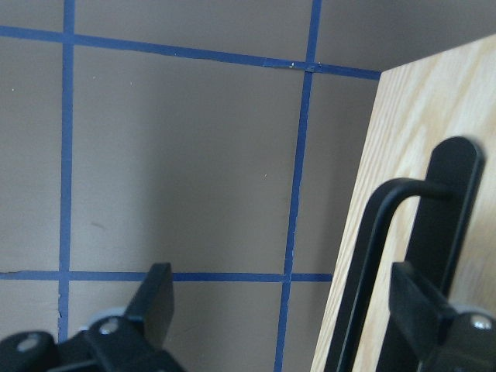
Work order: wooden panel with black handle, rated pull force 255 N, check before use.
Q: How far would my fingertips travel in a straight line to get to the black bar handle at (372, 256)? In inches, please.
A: About 1.6 in.
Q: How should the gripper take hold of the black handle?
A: Close the jaws around the raised bar, across its narrow width, and pull gently.
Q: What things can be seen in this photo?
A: A black handle on a pale wooden panel, a grey surface with blue grid lines, and parts of a dark gripper.
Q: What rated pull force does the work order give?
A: 255 N
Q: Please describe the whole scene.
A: A pale wood panel with a black handle stands at the right, over a grey surface marked with a blue grid. Dark gripper parts show along the bottom edge, close to the camera.
